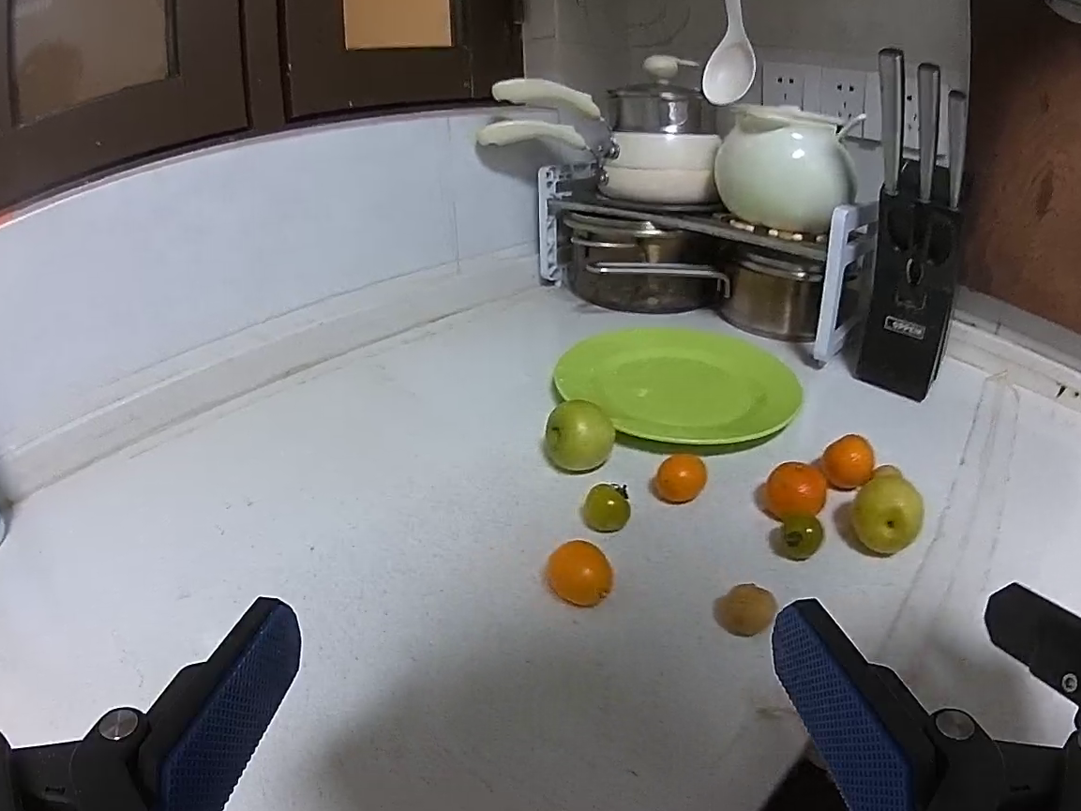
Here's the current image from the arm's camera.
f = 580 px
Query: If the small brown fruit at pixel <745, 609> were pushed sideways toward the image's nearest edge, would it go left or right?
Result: right
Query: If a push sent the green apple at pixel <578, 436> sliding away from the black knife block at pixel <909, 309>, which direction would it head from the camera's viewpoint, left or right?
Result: left
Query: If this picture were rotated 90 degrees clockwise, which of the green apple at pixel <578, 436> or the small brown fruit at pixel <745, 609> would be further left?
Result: the small brown fruit
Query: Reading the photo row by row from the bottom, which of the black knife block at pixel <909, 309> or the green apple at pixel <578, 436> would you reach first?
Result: the green apple
